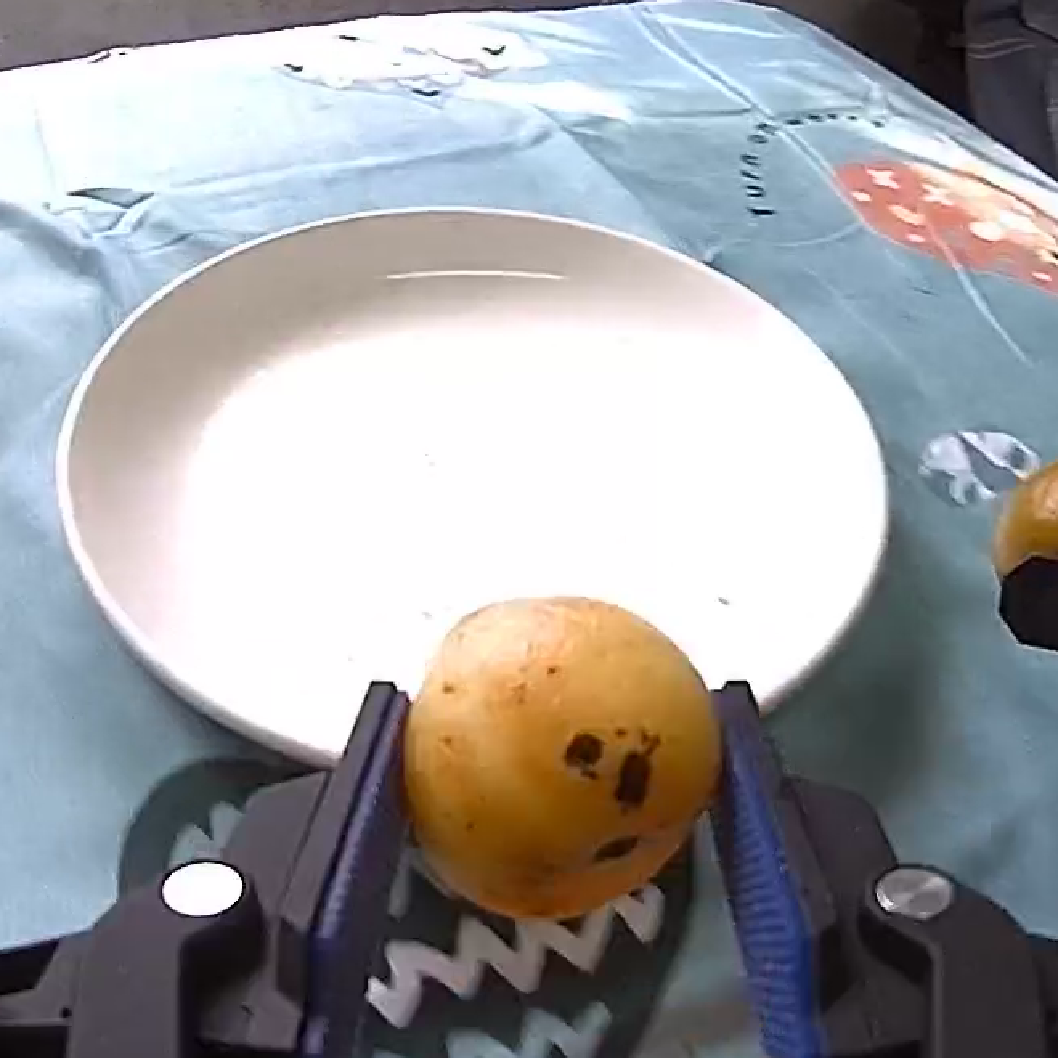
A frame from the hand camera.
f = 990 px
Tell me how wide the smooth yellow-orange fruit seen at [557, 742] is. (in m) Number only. 0.03
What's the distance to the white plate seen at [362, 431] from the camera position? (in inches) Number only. 13
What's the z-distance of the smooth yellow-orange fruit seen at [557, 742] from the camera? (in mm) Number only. 98
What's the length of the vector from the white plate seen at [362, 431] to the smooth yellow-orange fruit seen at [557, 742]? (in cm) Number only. 24
